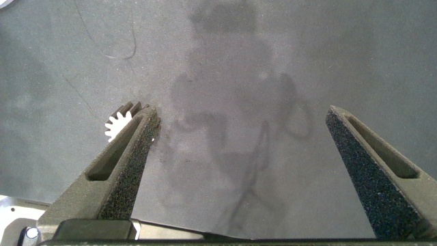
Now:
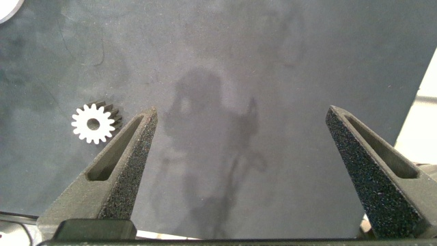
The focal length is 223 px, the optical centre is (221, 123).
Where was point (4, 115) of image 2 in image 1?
[32, 114]
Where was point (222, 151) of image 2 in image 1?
[275, 158]
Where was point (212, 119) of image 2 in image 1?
[267, 124]
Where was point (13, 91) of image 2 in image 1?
[37, 89]
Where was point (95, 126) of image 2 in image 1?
hidden
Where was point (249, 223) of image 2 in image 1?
[295, 226]
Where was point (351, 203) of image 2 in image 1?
hidden
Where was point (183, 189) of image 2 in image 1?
[227, 194]
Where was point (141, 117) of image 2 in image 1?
on the gripper
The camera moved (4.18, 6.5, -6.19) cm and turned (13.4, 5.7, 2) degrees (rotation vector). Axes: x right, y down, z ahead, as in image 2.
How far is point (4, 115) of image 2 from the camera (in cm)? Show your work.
In image 1: (32, 114)
Lens distortion: small
Corrected for the turn = (32, 114) rotated by (-13.4, -5.7, -2) degrees = (-14, 176)
Parallax in y = 176 - 115 = 61 px
Pixels from centre = 176 - 123 = 53 px
Depth = (focal length * move down - pixels from centre * move ahead) / parallax = (223 * 6.5 - 53 * (-6.19)) / 61 = (1449.5 - (-328.07)) / 61 = 1777.57 / 61 = 29.1 cm
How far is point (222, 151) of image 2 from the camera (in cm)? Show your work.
In image 1: (275, 158)
Lens distortion: small
Corrected for the turn = (275, 158) rotated by (-13.4, -5.7, -2) degrees = (257, 212)
Parallax in y = 212 - 151 = 61 px
Pixels from centre = 212 - 123 = 89 px
Depth = (focal length * move down - pixels from centre * move ahead) / parallax = (223 * 6.5 - 89 * (-6.19)) / 61 = (1449.5 - (-550.91)) / 61 = 2000.41 / 61 = 32.8 cm
